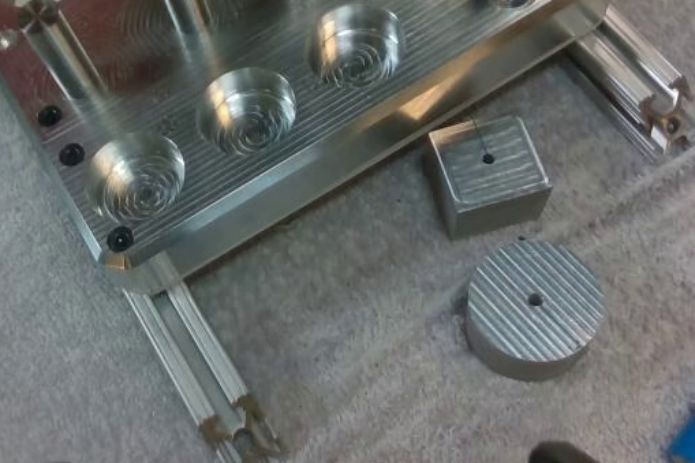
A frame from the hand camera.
Set the gripper width for the cylinder at (49,36): how wide is it?

1.6 cm

Is the grey round disc more than 3 cm in width? True or false?

true

How long is the cylinder at (49,36), measured along its longest visible side?

4.5 cm

